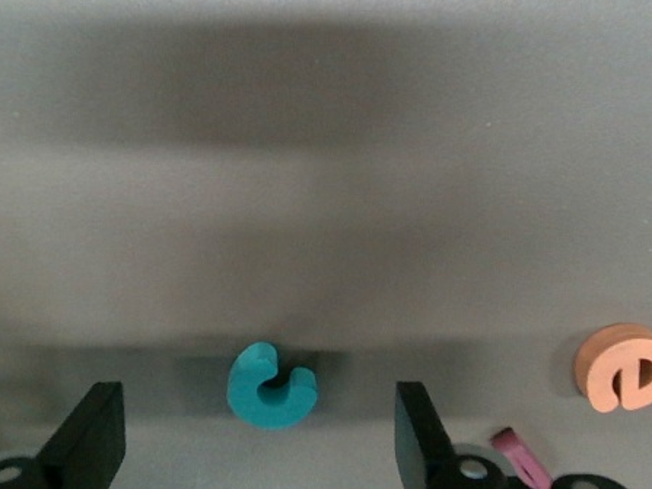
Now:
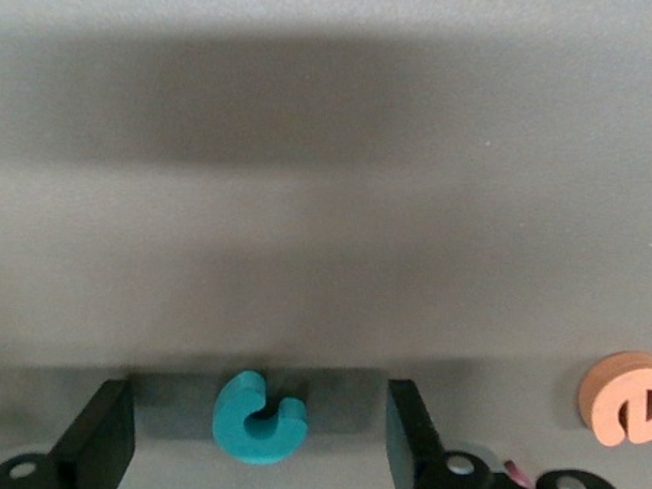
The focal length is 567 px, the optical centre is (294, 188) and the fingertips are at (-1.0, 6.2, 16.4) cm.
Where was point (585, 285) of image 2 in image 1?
[581, 260]
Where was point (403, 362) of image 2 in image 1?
[408, 334]
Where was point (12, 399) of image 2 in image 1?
[37, 370]
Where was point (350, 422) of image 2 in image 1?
[358, 391]
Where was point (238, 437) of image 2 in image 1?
[252, 404]
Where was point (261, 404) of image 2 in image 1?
[273, 372]
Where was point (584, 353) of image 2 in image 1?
[580, 325]
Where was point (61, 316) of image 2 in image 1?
[83, 291]
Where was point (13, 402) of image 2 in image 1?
[38, 373]
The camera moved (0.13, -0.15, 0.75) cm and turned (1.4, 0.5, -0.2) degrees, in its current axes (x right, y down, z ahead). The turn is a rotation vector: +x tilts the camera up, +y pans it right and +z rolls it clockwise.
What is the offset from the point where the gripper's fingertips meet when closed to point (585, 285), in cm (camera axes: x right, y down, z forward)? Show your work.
In image 1: (581, 260)
Lens distortion: small
Without the rotation = (581, 260) rotated by (-1.4, -0.5, 0.2) degrees = (576, 275)
Shift in y = 275 - 285 = -10 px
Pixels from centre = 275 - 188 = 87 px
Depth = (focal length * move down - pixels from centre * move ahead) / shift = (567 * (-0.15) - 87 * 0.75) / (-10) = (-85.05 - 65.25) / (-10) = -150.3 / (-10) = 15.0 cm
Right of the camera = (x - centre x) * depth / focal length = (585 - 294) * 15.0 / 567 = 7.7 cm
Down from the camera = (y - centre y) * depth / focal length = (285 - 188) * 15.0 / 567 = 2.6 cm
Offset = (right, down, depth) - fingertips = (7.7, 2.6, 15.0) - (-1.0, 6.2, 16.4) = (8.7, -3.6, -1.4) cm
Would closing now pinch that exact spot? no
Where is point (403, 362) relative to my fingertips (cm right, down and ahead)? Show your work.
In image 1: (408, 334)
Lens distortion: small
Without the rotation = (408, 334) rotated by (-1.4, -0.5, 0.2) degrees = (403, 349)
Shift in y = 349 - 362 = -13 px
Pixels from centre = 349 - 188 = 161 px
Depth = (focal length * move down - pixels from centre * move ahead) / shift = (567 * (-0.15) - 161 * 0.75) / (-13) = (-85.05 - 120.75) / (-13) = -205.8 / (-13) = 15.8 cm
Right of the camera = (x - centre x) * depth / focal length = (403 - 294) * 15.8 / 567 = 3.0 cm
Down from the camera = (y - centre y) * depth / focal length = (362 - 188) * 15.8 / 567 = 4.8 cm
Offset = (right, down, depth) - fingertips = (3.0, 4.8, 15.8) - (-1.0, 6.2, 16.4) = (4.0, -1.4, -0.6) cm
Would closing now pinch that exact spot? maybe
